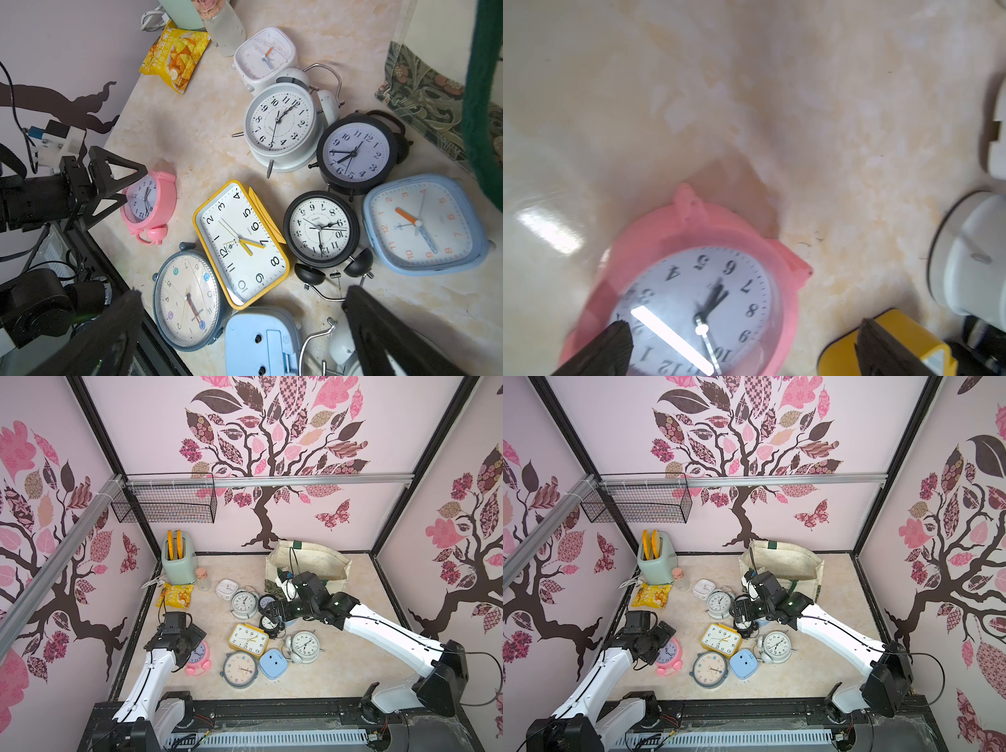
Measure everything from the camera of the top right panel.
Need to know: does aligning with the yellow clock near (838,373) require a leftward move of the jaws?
No.
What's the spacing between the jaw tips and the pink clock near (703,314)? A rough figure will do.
Something like 0.03 m.
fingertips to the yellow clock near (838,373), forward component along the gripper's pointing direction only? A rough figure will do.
Roughly 0.04 m ahead of the tips.
